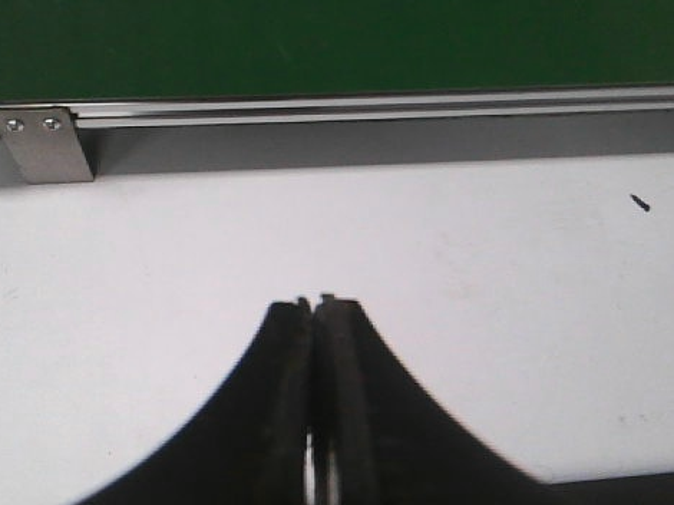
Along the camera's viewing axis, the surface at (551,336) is 0.365 metres out.
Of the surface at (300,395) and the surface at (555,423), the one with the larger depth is the surface at (555,423).
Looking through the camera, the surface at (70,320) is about 0.338 metres away.
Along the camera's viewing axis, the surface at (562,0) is 0.364 metres out.
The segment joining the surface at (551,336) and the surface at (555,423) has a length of 0.042 metres.
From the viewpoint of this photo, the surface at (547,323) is 0.367 metres away.
